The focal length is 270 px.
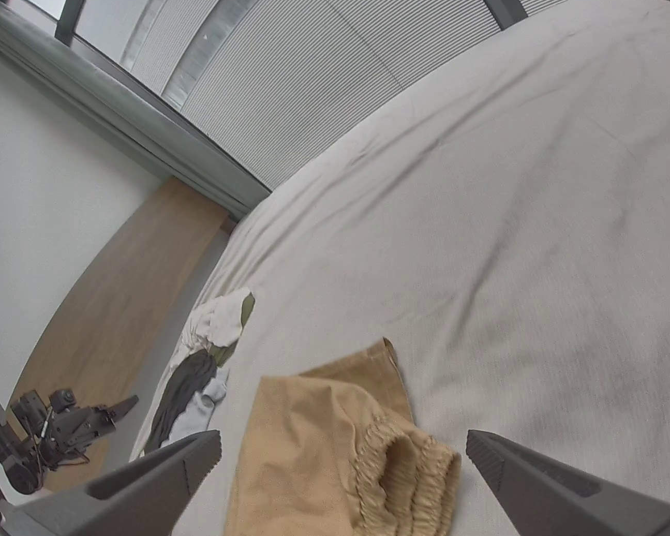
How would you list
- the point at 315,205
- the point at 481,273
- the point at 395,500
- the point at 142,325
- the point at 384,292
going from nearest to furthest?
the point at 395,500 < the point at 481,273 < the point at 384,292 < the point at 315,205 < the point at 142,325

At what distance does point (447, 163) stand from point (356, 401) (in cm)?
35.1

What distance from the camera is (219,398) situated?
0.447m

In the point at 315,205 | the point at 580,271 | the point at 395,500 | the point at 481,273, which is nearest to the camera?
the point at 395,500

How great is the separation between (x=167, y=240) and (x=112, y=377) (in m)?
0.654

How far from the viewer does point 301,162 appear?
1313 millimetres

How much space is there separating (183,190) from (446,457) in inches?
62.36

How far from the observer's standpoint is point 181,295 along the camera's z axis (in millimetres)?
1135

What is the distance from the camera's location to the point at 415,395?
19.8cm

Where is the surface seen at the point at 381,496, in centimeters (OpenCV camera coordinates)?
(2.7, 13.4, 12.2)

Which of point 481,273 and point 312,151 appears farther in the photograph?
point 312,151

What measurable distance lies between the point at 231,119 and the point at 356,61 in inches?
25.52

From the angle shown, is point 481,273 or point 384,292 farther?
point 384,292

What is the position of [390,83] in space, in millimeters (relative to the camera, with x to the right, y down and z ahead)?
(224, -779, 1000)

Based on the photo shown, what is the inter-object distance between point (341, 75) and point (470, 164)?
0.970 meters

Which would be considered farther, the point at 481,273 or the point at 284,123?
the point at 284,123

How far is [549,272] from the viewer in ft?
0.571

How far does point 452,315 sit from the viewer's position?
21.9 centimetres

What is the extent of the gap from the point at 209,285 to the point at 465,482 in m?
1.109

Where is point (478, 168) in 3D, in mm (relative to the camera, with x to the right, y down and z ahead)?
(184, -133, 313)

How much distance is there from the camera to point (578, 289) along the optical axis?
0.488ft

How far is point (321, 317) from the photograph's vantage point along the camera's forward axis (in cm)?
36.9

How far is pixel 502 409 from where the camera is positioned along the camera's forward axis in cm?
14.3
